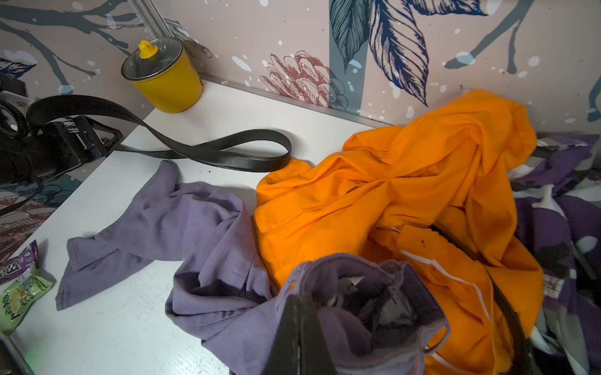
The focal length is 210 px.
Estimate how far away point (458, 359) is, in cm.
28.5
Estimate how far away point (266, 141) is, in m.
0.533
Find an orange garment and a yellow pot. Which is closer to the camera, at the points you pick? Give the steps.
Orange garment: at (418, 175), depth ≈ 34.8 cm
Yellow pot: at (159, 69), depth ≈ 53.3 cm
Comparison: 34.8 < 53.3
Closer to the camera: orange garment
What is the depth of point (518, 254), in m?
0.276
